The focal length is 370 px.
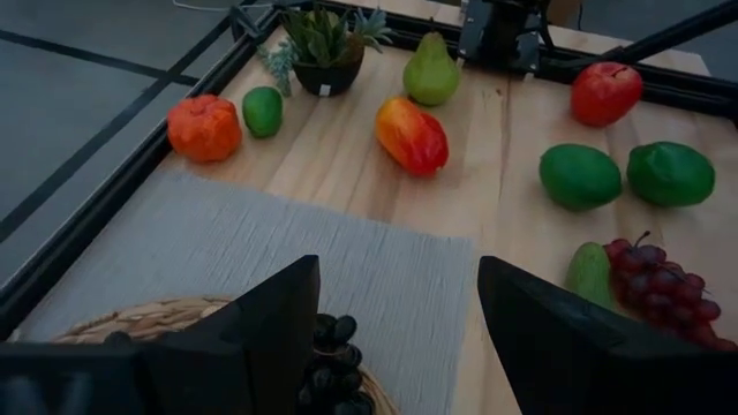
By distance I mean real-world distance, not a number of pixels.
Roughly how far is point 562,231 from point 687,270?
0.133m

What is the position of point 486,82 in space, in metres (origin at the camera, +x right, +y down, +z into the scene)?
(0.175, -0.196, 0.568)

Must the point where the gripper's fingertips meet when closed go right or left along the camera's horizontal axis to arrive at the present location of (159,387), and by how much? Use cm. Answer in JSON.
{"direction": "left", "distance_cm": 3.1}

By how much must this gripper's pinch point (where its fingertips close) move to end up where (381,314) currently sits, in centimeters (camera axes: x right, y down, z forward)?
(-0.1, 7.5, 22.9)

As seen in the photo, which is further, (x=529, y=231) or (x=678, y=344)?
(x=529, y=231)

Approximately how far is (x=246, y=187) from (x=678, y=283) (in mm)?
428

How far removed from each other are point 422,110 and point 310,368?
37.9 centimetres

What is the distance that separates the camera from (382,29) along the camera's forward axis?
48.5 cm

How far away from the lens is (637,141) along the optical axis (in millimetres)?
511

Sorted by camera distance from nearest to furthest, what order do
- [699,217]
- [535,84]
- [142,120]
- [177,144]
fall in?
[177,144], [699,217], [535,84], [142,120]

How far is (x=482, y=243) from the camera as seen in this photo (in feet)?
1.287

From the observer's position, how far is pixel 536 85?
57.0cm

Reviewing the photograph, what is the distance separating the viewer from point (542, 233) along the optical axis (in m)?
0.405

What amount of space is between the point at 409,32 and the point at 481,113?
7.94 inches

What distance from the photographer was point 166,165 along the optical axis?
427 millimetres

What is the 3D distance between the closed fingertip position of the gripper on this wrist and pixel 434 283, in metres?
0.262

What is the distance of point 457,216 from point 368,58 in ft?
1.047

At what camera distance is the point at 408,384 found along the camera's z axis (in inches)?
11.97

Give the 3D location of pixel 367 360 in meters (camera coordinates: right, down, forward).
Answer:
(-0.004, 0.126, 0.314)

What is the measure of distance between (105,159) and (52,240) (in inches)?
59.63

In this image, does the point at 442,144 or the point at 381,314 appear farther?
the point at 442,144

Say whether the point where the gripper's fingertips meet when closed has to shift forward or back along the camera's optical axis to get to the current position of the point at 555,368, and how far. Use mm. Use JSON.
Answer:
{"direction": "back", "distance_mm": 38}

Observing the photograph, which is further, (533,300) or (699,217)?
(699,217)

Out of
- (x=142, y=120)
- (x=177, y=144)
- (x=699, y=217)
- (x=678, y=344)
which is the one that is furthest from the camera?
(x=142, y=120)

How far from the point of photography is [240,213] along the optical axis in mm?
393

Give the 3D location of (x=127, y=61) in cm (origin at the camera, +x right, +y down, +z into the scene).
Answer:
(-132.8, -81.1, 200.9)

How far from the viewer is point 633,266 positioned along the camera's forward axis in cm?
34.6
